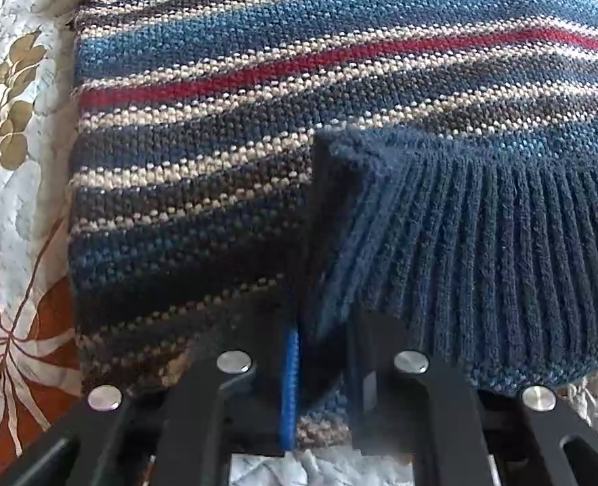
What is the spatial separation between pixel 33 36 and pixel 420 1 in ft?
0.713

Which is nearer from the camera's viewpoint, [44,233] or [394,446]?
[394,446]

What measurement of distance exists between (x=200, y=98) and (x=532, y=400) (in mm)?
152

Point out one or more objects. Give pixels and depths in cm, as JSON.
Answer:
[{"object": "sweater", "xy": [385, 63], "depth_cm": 16.4}, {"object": "ribbed hem", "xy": [555, 254], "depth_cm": 12.1}]

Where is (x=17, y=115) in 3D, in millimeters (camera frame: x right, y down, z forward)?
(-142, -58, 166)

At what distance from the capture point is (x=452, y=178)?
0.129m

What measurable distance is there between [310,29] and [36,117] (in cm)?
13.9

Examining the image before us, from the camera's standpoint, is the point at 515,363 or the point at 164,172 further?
the point at 164,172

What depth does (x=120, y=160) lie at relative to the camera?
0.144m

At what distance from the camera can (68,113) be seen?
0.167 m

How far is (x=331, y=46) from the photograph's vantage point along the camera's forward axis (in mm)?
167

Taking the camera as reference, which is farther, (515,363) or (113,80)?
(113,80)

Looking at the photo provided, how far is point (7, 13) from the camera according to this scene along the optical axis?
19.0cm

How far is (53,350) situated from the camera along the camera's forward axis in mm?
138

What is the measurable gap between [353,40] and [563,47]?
0.120m

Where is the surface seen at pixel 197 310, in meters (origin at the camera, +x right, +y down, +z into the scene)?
(-0.034, 0.023, 0.135)

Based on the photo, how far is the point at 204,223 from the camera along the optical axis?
14.1cm

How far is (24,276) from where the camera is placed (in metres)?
0.145
